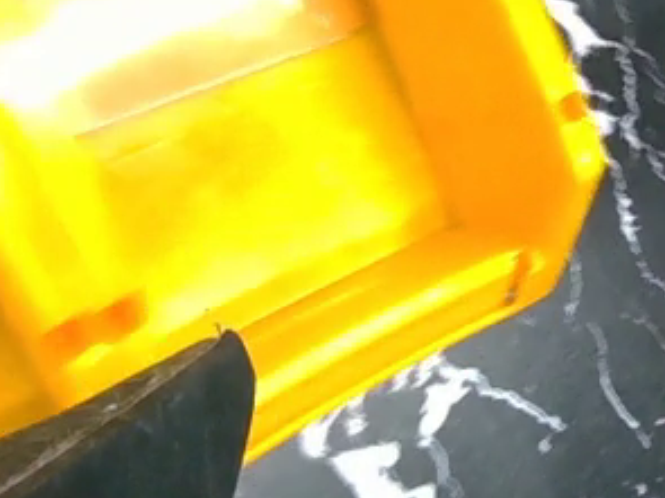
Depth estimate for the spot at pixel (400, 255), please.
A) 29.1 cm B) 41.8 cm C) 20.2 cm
A)
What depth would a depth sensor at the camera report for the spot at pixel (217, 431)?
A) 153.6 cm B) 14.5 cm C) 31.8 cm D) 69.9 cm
B)
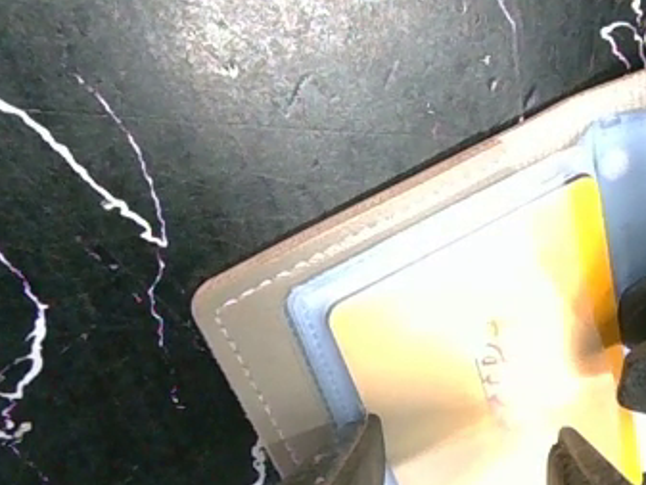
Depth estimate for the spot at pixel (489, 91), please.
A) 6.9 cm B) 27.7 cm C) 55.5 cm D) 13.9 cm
D)
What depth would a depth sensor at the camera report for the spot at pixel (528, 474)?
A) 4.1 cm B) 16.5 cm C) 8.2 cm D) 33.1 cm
B)
